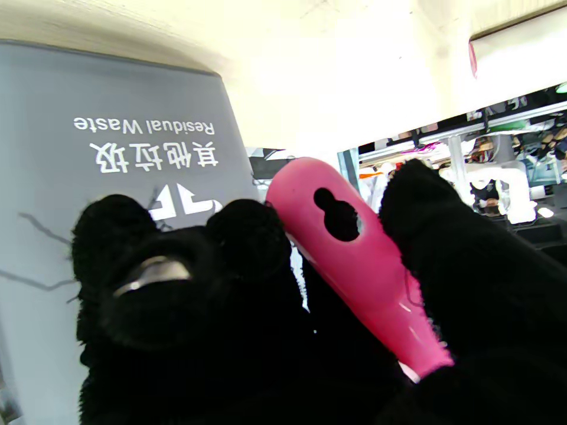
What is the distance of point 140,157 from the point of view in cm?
23.8

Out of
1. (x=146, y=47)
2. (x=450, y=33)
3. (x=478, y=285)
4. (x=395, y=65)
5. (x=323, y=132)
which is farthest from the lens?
(x=323, y=132)

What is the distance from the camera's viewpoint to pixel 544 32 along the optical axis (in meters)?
0.321

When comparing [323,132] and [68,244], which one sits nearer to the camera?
[68,244]

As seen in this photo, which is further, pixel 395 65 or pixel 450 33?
pixel 395 65

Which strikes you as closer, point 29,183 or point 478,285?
point 478,285

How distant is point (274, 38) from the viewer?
268 millimetres

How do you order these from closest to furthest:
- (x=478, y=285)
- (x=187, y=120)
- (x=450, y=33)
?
(x=478, y=285) → (x=187, y=120) → (x=450, y=33)

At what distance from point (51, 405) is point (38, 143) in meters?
0.149

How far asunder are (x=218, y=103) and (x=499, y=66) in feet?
1.035

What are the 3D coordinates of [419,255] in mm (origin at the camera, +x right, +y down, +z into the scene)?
(33, 11, 76)

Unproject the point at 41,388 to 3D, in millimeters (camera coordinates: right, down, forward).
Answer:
(-132, 96, 182)

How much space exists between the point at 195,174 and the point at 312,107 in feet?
0.915

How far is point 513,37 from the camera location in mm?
329

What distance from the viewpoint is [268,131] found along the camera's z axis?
0.576m

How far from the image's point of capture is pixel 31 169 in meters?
0.196

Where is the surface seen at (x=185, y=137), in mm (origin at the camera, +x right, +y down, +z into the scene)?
(-78, -60, 266)

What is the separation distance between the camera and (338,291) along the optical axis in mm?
99

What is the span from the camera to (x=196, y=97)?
0.923ft

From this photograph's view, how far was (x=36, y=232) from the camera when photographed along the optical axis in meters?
0.192

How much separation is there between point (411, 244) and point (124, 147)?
0.215 metres
